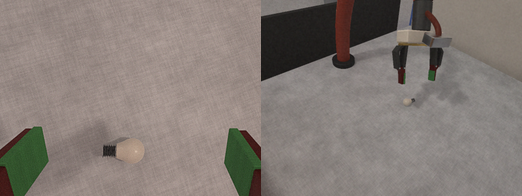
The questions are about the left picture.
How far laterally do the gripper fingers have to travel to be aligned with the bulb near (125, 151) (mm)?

Approximately 17 millimeters left.

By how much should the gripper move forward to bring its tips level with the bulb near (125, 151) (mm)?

Approx. 74 millimeters.

